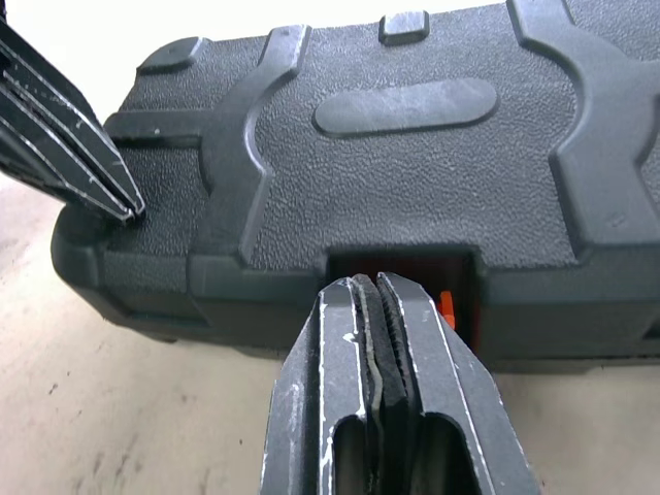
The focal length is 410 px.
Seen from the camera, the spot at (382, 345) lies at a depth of 6.8 cm.
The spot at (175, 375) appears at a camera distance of 15.1 cm.
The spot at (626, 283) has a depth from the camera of 8.4 cm.
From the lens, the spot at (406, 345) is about 6.6 cm away.
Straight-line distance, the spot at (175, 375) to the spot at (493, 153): 13.1 cm.
